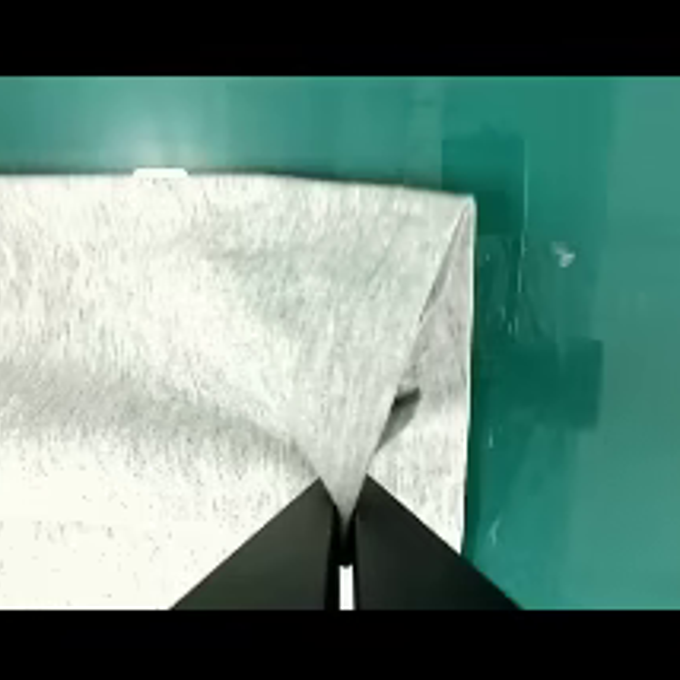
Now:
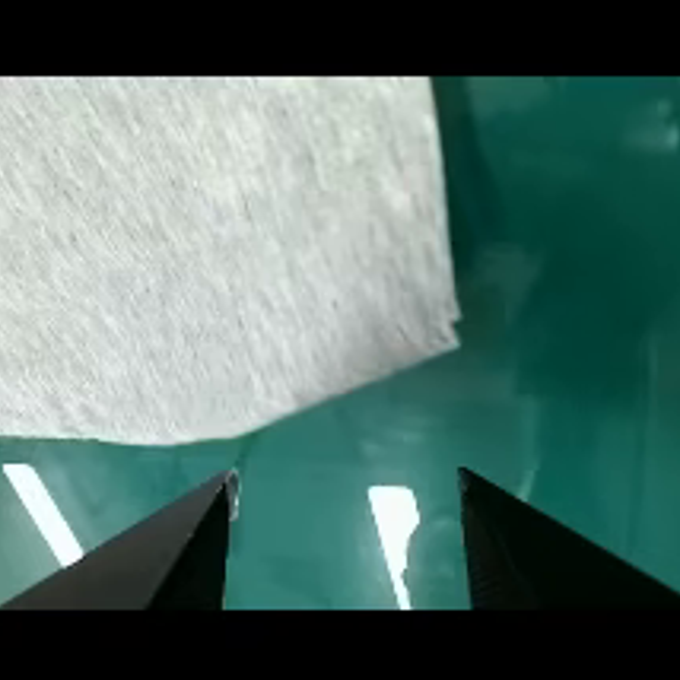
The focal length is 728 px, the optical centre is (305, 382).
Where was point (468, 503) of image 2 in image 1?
on the gripper
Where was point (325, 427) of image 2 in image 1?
out of view
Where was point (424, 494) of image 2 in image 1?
out of view
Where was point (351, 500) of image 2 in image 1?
out of view
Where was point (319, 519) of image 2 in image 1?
out of view
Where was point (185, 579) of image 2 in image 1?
on the gripper
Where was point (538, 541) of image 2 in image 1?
on the gripper
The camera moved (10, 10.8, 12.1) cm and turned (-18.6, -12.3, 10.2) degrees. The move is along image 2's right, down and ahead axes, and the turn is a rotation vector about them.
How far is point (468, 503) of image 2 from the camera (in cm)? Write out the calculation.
Same point in image 1: it moves with the camera, so can't triangulate
Depth by eye ≈ 16.4 cm
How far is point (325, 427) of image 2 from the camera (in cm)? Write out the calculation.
Same point in image 1: out of view, so can't triangulate
Depth by eye ≈ 19.1 cm
